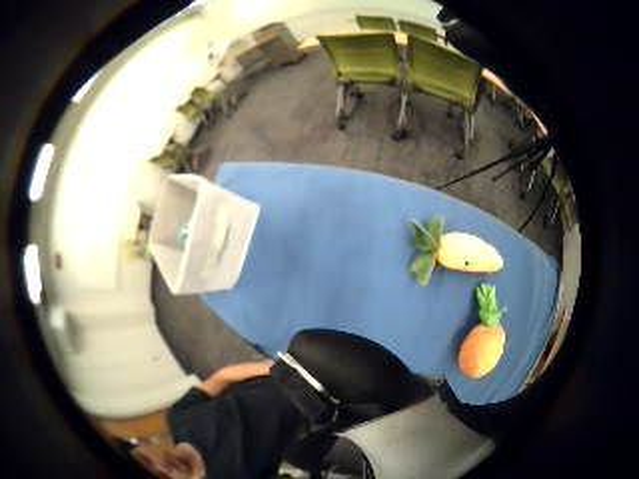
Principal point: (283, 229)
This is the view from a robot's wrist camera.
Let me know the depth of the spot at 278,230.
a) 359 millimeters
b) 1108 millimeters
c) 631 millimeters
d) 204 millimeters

a)

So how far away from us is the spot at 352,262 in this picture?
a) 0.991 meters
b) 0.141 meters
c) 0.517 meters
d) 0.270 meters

d)

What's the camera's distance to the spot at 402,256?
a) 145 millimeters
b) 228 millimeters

b)

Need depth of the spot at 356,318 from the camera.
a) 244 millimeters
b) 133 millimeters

a)

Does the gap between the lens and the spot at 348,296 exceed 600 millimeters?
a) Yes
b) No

b)

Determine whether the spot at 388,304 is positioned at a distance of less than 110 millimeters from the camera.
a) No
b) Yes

a)

